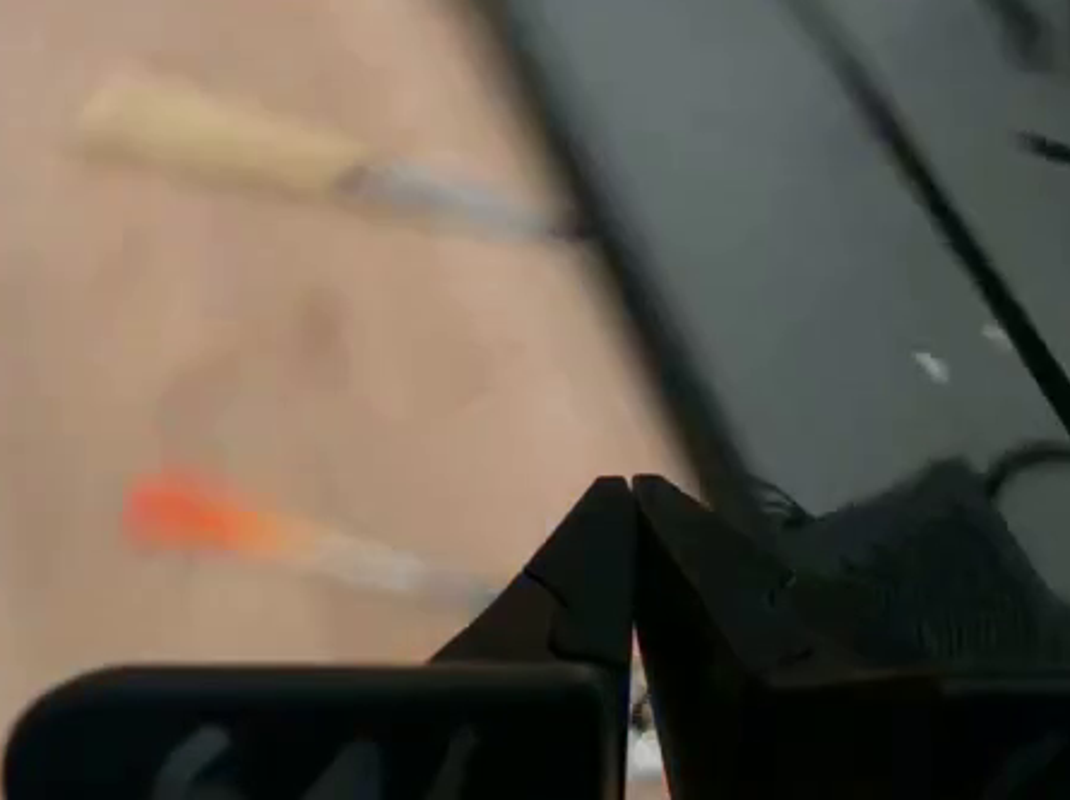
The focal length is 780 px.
The true length of the pale handle, not its pixel size, is 4.6 in.
